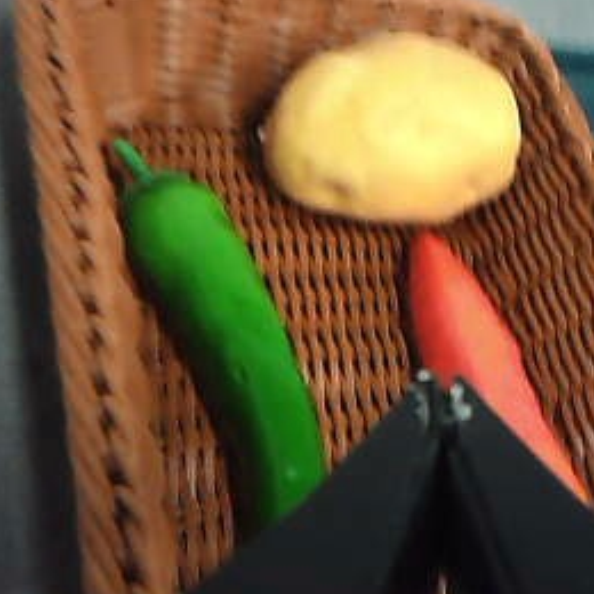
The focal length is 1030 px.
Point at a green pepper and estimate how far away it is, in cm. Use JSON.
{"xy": [222, 318], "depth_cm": 28.7}
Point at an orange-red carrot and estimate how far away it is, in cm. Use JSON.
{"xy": [476, 346], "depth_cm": 32.6}
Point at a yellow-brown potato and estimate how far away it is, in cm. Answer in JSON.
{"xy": [391, 126], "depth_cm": 32.9}
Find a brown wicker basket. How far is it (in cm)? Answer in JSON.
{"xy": [71, 247], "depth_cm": 25.4}
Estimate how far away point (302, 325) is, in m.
0.334
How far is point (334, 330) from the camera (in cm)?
33.8
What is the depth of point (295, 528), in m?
0.091
